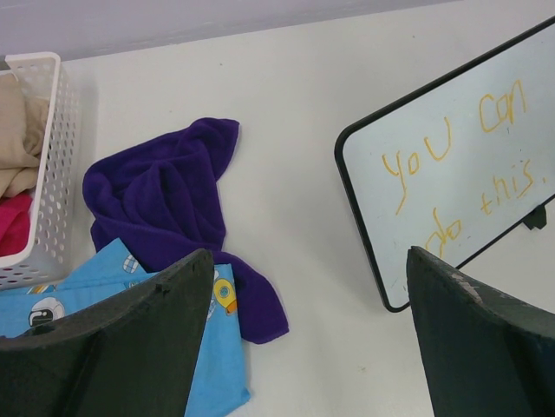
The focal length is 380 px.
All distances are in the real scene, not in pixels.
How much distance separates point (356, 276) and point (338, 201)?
100mm

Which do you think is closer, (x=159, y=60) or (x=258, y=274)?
(x=258, y=274)

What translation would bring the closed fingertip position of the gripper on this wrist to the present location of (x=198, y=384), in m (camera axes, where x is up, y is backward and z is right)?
(-0.147, -0.211, -0.087)

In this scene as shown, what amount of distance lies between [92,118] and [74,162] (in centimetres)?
8.8

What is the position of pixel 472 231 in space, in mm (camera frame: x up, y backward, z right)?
(-25, -384, 210)

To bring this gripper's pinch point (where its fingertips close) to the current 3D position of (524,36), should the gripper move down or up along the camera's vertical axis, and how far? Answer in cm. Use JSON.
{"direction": "up", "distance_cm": 17.9}

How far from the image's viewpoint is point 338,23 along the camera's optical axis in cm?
65.1

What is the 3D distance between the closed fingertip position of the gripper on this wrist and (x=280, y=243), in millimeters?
301

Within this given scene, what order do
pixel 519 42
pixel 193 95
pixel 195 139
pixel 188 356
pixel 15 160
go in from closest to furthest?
1. pixel 188 356
2. pixel 519 42
3. pixel 15 160
4. pixel 195 139
5. pixel 193 95

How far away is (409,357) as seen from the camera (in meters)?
0.378

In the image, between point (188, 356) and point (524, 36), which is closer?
point (188, 356)

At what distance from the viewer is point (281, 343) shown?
0.392m

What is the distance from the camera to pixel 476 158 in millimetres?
350

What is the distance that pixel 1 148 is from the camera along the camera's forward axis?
40.1cm

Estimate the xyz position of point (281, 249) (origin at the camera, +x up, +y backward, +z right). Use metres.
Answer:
(-0.049, -0.445, 0.006)

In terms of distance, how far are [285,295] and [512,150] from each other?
287 mm

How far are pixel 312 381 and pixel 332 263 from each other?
12.8 cm

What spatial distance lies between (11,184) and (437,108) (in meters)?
0.434

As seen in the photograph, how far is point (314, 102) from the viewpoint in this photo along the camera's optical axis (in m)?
0.560

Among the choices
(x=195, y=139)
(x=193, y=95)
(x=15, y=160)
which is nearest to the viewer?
(x=15, y=160)

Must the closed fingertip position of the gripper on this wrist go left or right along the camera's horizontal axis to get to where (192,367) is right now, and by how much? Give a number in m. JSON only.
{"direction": "left", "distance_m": 0.040}

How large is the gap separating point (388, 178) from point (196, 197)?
24.1cm

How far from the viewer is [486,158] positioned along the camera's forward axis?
355 millimetres

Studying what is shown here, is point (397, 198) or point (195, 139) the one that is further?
point (195, 139)

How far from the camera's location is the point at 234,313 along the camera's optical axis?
37.0 centimetres

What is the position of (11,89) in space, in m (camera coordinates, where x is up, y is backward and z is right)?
(0.143, -0.479, -0.317)

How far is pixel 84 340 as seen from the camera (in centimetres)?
6.9
